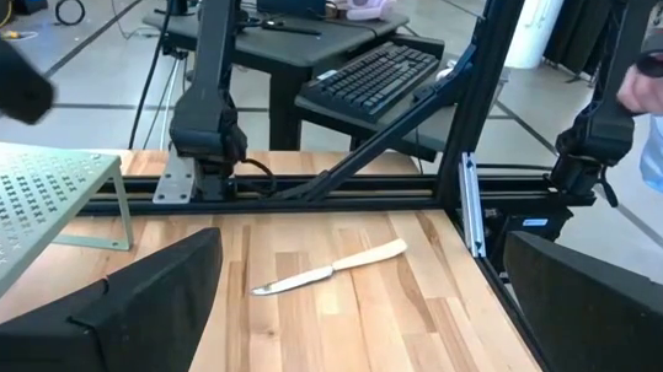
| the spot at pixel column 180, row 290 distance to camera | 84mm |
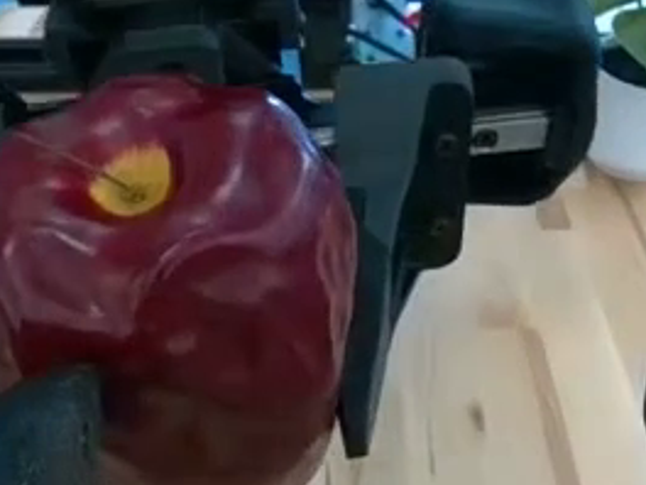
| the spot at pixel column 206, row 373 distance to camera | 109mm |
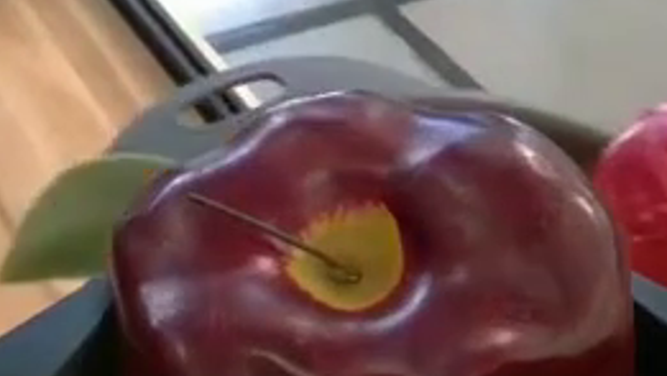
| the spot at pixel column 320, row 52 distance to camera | 1932mm |
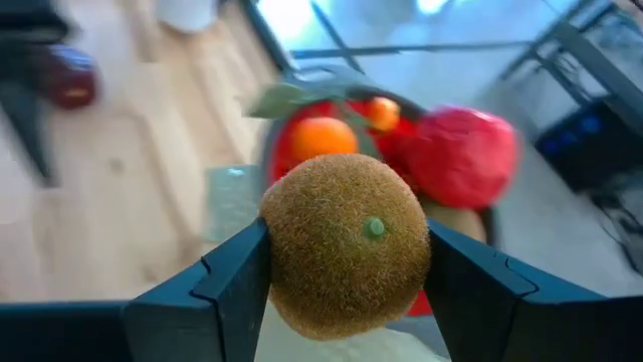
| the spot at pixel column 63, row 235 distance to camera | 337mm |
